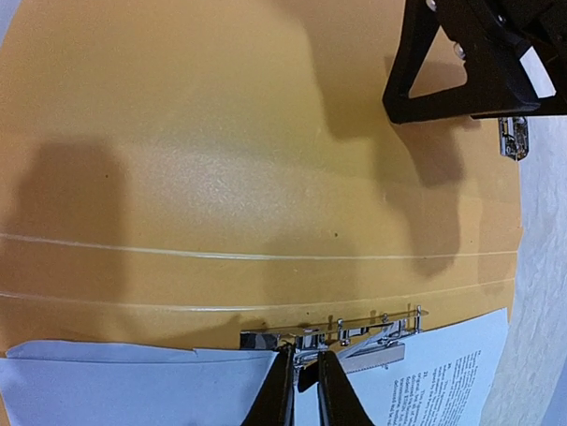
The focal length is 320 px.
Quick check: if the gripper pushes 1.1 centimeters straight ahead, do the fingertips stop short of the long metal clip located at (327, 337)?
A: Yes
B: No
A: Yes

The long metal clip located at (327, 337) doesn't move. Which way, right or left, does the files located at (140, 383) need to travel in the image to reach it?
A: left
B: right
B: right

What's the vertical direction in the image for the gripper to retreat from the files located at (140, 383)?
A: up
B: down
A: up

